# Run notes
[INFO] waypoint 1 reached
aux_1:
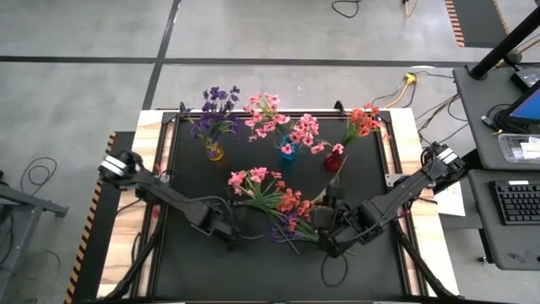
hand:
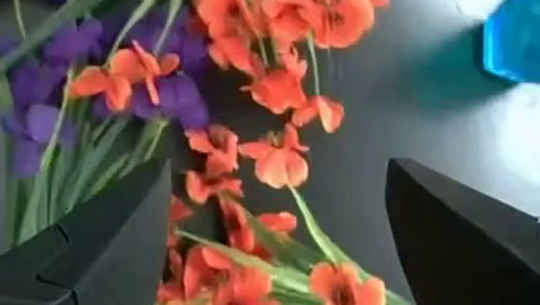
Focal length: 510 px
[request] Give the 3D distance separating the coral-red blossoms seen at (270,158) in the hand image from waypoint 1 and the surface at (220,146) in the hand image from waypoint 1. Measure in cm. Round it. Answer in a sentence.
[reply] Measured in 3D, the distance from the coral-red blossoms seen at (270,158) in the hand image from waypoint 1 to the surface at (220,146) in the hand image from waypoint 1 is 5 centimeters.
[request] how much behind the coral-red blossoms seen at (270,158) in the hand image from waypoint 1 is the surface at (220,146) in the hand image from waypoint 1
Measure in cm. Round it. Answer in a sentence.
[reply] The depth of the surface at (220,146) in the hand image from waypoint 1 exceeds that of the coral-red blossoms seen at (270,158) in the hand image from waypoint 1 by 4 centimeters.
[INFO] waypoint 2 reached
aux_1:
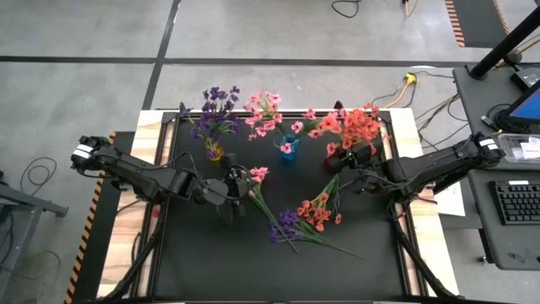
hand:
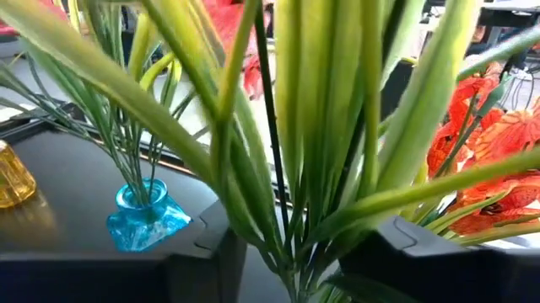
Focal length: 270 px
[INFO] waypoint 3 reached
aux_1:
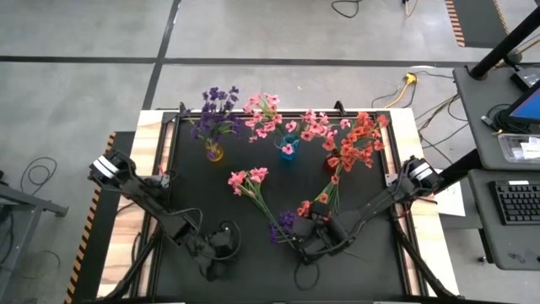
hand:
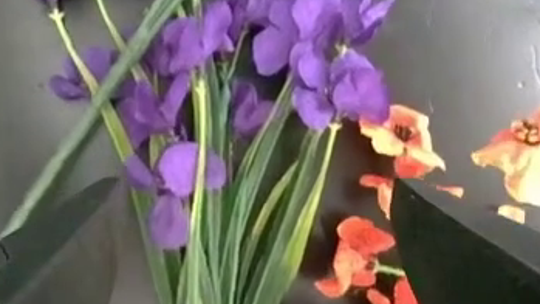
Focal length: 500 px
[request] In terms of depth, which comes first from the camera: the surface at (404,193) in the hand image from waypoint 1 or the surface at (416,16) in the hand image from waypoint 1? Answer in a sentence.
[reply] Between the surface at (404,193) in the hand image from waypoint 1 and the surface at (416,16) in the hand image from waypoint 1, the lens is nearest to the surface at (404,193) in the hand image from waypoint 1.
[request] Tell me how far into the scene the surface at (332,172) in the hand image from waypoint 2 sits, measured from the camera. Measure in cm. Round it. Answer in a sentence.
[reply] From the lens, the surface at (332,172) in the hand image from waypoint 2 is about 7 centimeters away.
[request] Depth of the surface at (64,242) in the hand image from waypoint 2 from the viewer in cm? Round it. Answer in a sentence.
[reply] The distance between the camera and the surface at (64,242) in the hand image from waypoint 2 comes out to 36 centimeters.
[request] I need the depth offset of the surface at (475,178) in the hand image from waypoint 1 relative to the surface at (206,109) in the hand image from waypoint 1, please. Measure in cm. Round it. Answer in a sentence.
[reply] How much farther the surface at (475,178) in the hand image from waypoint 1 is than the surface at (206,109) in the hand image from waypoint 1 from the camera: 7 centimeters.
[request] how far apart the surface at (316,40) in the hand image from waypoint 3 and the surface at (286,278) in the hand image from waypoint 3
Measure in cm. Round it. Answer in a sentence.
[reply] The Euclidean distance from the surface at (316,40) in the hand image from waypoint 3 to the surface at (286,278) in the hand image from waypoint 3 measures 9 centimeters.
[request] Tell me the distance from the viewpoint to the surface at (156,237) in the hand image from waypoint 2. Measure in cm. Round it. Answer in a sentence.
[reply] By my estimate, the surface at (156,237) in the hand image from waypoint 2 is 26 centimeters from the camera.
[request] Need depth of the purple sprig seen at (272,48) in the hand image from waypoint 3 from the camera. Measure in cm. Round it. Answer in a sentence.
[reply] In camera coordinates, the purple sprig seen at (272,48) in the hand image from waypoint 3 has a depth of 18 centimeters.
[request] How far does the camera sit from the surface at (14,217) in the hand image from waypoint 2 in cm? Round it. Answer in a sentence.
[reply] Along the camera's viewing axis, the surface at (14,217) in the hand image from waypoint 2 is 39 centimeters out.
